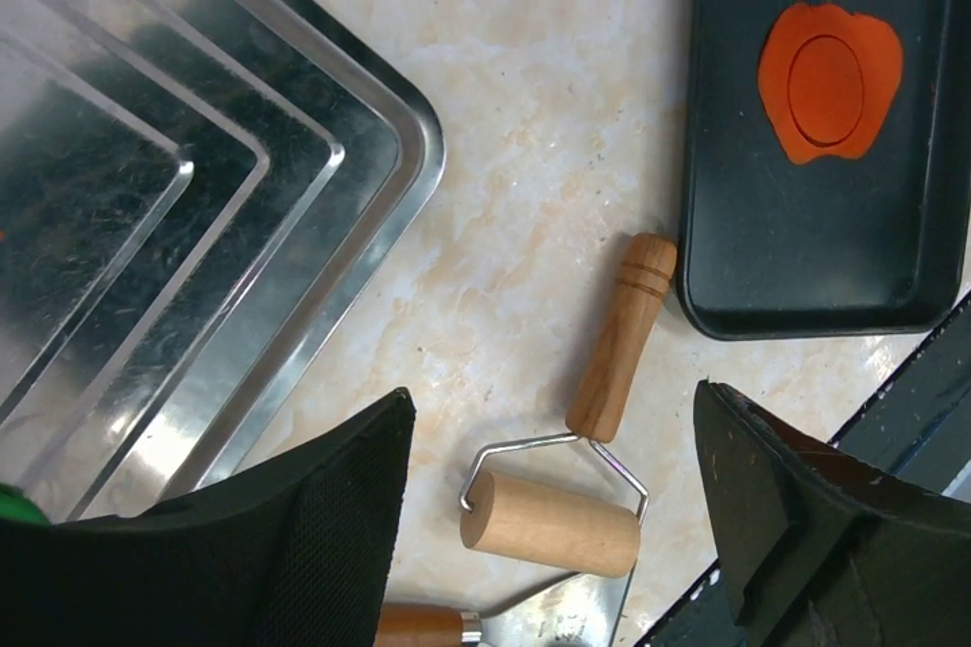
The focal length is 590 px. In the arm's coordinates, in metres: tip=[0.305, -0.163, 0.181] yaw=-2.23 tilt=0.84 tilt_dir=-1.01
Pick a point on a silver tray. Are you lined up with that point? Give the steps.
Silver tray: pixel (213, 155)
Going straight down, the gripper lands at: (448, 333)
Error right in the picture ≈ -0.103 m
Error up in the picture ≈ 0.084 m
Picture right, in the arm's axes = (cos(yaw), sin(yaw)) = (cos(-2.23), sin(-2.23)) = (-0.612, -0.790)
Picture up, in the arm's axes = (-sin(yaw), cos(yaw)) = (0.790, -0.612)
Move = error right × picture right + error up × picture up = -0.103 × (-0.612, -0.790) + 0.084 × (0.790, -0.612) = (0.129, 0.030) m
Target = tip + move = (0.305, -0.163) + (0.129, 0.030) = (0.434, -0.133) m
Distance to move = √(0.129² + 0.030²) = 0.132 m
Lined up (within 0.02 m)? 0.132 ≥ 0.02, so no
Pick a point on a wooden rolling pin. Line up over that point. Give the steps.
Wooden rolling pin: pixel (538, 525)
Going straight down, the gripper lands at: (448, 333)
Error right in the picture ≈ 0.039 m
Error up in the picture ≈ -0.096 m
Picture right, in the arm's axes = (cos(yaw), sin(yaw)) = (cos(-2.23), sin(-2.23)) = (-0.612, -0.790)
Picture up, in the arm's axes = (-sin(yaw), cos(yaw)) = (0.790, -0.612)
Move = error right × picture right + error up × picture up = 0.039 × (-0.612, -0.790) + (-0.096) × (0.790, -0.612) = (-0.100, 0.028) m
Target = tip + move = (0.305, -0.163) + (-0.100, 0.028) = (0.205, -0.135) m
Distance to move = √((-0.100)² + 0.028²) = 0.104 m
Already lined up (within 0.02 m)? 0.104 ≥ 0.02, so no
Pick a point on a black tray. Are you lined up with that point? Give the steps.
Black tray: pixel (824, 241)
Going straight down, the gripper lands at: (448, 333)
Error right in the picture ≈ 0.255 m
Error up in the picture ≈ 0.053 m
Picture right, in the arm's axes = (cos(yaw), sin(yaw)) = (cos(-2.23), sin(-2.23)) = (-0.612, -0.790)
Picture up, in the arm's axes = (-sin(yaw), cos(yaw)) = (0.790, -0.612)
Move = error right × picture right + error up × picture up = 0.255 × (-0.612, -0.790) + 0.053 × (0.790, -0.612) = (-0.114, -0.234) m
Target = tip + move = (0.305, -0.163) + (-0.114, -0.234) = (0.191, -0.397) m
Distance to move = √((-0.114)² + (-0.234)²) = 0.260 m
Lined up (within 0.02 m)? 0.260 ≥ 0.02, so no
